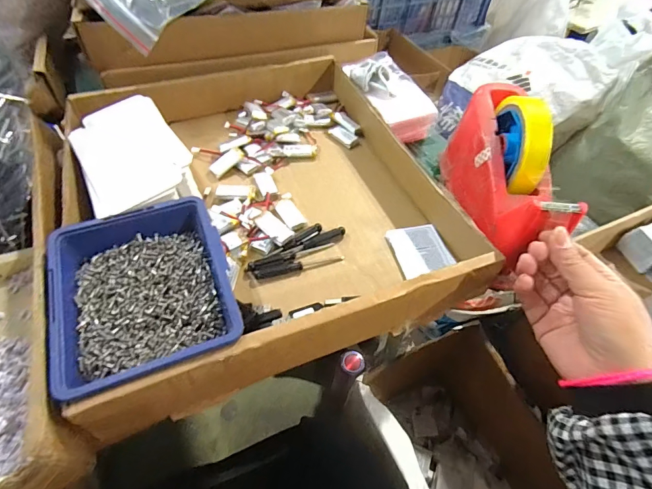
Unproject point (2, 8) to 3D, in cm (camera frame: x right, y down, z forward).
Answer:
(-40.2, -29.4, 46.2)

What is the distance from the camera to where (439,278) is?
314mm

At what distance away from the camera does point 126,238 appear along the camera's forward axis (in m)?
0.33

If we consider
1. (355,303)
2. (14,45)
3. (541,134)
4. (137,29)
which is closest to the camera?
(355,303)

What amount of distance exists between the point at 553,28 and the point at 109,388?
63.97 inches

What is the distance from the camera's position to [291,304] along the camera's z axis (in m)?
0.35

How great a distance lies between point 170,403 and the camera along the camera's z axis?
276 millimetres

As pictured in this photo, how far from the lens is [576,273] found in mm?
278

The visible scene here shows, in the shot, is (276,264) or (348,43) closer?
(276,264)

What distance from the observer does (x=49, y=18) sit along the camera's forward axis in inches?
20.00

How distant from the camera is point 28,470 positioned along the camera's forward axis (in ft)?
0.75

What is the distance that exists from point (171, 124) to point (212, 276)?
28.4 centimetres

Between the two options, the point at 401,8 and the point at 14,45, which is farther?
the point at 401,8

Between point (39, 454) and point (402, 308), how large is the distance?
0.26 meters

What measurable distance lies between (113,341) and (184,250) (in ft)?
0.29

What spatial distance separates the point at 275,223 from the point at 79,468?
24.0cm

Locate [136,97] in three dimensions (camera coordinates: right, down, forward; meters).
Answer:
(-0.216, -0.167, 0.428)

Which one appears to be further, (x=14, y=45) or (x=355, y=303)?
(x=14, y=45)

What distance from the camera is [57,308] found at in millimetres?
274

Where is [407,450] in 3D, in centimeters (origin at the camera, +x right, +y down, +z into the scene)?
(13.1, 33.1, 62.9)

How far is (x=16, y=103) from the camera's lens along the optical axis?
0.33 m

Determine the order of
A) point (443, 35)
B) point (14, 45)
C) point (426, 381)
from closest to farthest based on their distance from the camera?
point (14, 45)
point (426, 381)
point (443, 35)
